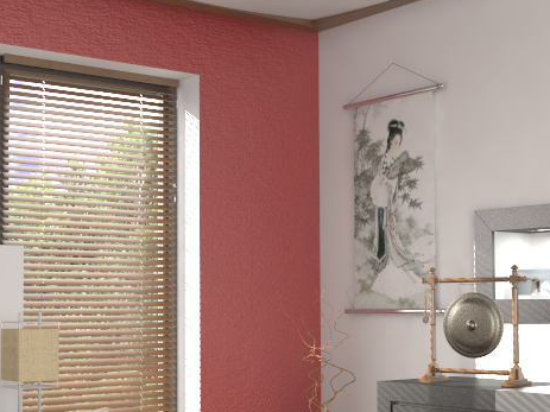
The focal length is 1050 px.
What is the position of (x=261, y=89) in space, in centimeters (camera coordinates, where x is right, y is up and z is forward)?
(-7, 61, 559)

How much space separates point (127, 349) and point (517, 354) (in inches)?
76.7

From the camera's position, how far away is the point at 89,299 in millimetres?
5111

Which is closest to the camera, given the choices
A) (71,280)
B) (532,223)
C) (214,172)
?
(532,223)

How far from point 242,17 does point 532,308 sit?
199cm

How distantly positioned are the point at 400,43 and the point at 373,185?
0.73 m

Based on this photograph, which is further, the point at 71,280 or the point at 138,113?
the point at 138,113

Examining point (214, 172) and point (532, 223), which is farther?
point (214, 172)

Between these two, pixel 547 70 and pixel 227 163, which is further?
pixel 227 163

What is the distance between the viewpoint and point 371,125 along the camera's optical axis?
5.48 m

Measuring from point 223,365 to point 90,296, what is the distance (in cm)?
77

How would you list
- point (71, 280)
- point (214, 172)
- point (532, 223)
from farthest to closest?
point (214, 172), point (71, 280), point (532, 223)

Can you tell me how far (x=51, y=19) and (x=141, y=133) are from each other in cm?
80

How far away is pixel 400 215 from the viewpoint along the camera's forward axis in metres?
5.27

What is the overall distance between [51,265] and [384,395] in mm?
1672

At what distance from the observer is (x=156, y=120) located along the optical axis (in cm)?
544

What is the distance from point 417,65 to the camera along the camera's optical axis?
5.27m

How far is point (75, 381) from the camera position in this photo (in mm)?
5027

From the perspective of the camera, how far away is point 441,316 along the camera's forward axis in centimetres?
505

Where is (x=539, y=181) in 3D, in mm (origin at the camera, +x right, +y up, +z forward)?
(1156, 107, 4650)

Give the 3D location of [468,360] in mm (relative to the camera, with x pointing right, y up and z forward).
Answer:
(899, -719, 4898)

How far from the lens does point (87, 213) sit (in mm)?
5141

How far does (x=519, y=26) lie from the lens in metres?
4.79
